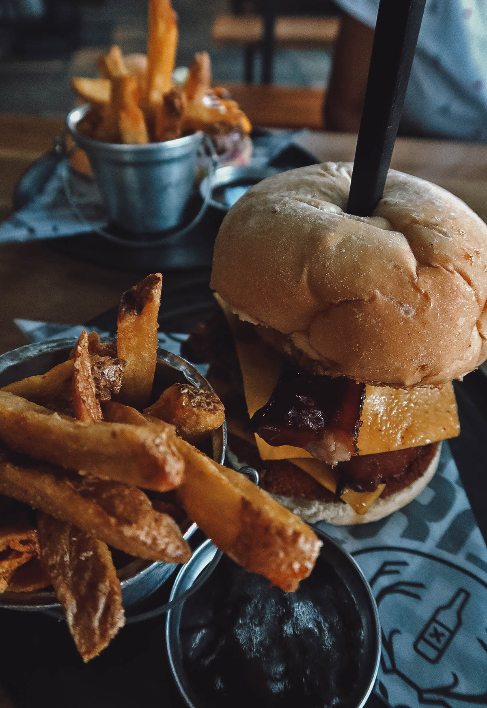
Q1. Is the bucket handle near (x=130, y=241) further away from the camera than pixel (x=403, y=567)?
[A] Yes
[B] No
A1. A

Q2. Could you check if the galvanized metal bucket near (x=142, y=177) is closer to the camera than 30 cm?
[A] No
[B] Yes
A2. A

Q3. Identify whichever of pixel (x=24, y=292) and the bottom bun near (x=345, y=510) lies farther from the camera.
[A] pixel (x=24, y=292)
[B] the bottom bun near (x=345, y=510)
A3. A

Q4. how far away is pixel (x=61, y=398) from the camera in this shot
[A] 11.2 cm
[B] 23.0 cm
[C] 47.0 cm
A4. B

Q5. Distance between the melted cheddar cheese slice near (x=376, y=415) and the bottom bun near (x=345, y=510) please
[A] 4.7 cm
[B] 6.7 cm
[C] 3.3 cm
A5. A

